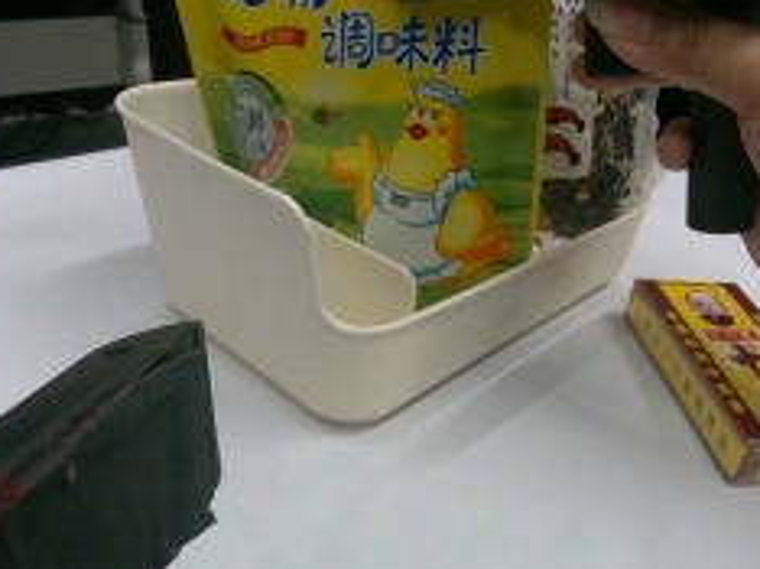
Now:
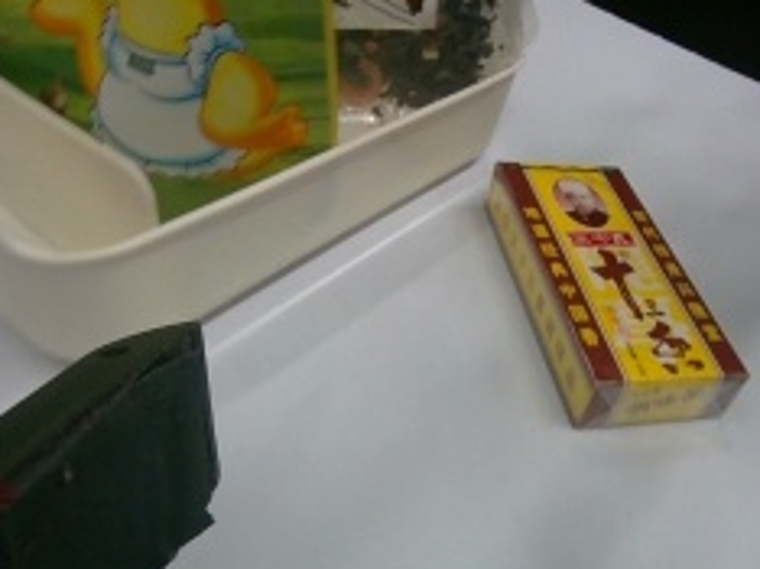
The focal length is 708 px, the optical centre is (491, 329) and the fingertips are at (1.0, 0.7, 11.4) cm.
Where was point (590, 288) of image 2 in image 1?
[730, 371]
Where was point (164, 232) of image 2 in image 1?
[420, 316]
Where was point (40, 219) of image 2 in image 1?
[337, 304]
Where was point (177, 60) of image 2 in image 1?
[426, 196]
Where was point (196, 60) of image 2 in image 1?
[440, 196]
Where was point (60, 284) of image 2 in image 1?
[353, 350]
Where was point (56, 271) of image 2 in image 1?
[354, 340]
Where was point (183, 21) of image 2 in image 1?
[435, 169]
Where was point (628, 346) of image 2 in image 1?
out of view
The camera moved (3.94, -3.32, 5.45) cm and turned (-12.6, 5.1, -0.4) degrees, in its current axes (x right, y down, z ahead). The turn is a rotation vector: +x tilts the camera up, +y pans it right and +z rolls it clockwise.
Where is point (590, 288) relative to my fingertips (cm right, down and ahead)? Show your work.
In image 1: (730, 371)
Lens distortion: small
With the camera's turn undone = (730, 371) rotated by (12.6, -5.1, 0.4) degrees = (664, 217)
Disparity in x = 664 - 590 = 74 px
Pixels from centre = 664 - 491 = 173 px
Depth = (focal length * move right - pixels from centre * move ahead) / disparity = (708 * 3.94 - 173 * 5.45) / 74 = (2789.52 - 942.85) / 74 = 1846.67 / 74 = 25.0 cm
Right of the camera = (x - centre x) * depth / focal length = (590 - 491) * 25.0 / 708 = 3.5 cm
Down from the camera = (y - centre y) * depth / focal length = (288 - 329) * 25.0 / 708 = -1.4 cm
Offset = (right, down, depth) - fingertips = (3.5, -1.4, 25.0) - (1.0, 0.7, 11.4) = (2.5, -2.1, 13.6) cm
Is that point where the fingertips would close? no
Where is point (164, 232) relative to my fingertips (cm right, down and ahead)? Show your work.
In image 1: (420, 316)
Lens distortion: small
With the camera's turn undone = (420, 316) rotated by (12.6, -5.1, 0.4) degrees = (353, 155)
Disparity in x = 353 - 164 = 189 px
Pixels from centre = 353 - 491 = -138 px
Depth = (focal length * move right - pixels from centre * move ahead) / disparity = (708 * 3.94 - (-138) * 5.45) / 189 = (2789.52 - (-752.1)) / 189 = 3541.62 / 189 = 18.7 cm
Right of the camera = (x - centre x) * depth / focal length = (164 - 491) * 18.7 / 708 = -8.6 cm
Down from the camera = (y - centre y) * depth / focal length = (232 - 329) * 18.7 / 708 = -2.6 cm
Offset = (right, down, depth) - fingertips = (-8.6, -2.6, 18.7) - (1.0, 0.7, 11.4) = (-9.6, -3.3, 7.3) cm
Is that point where the fingertips would close? no
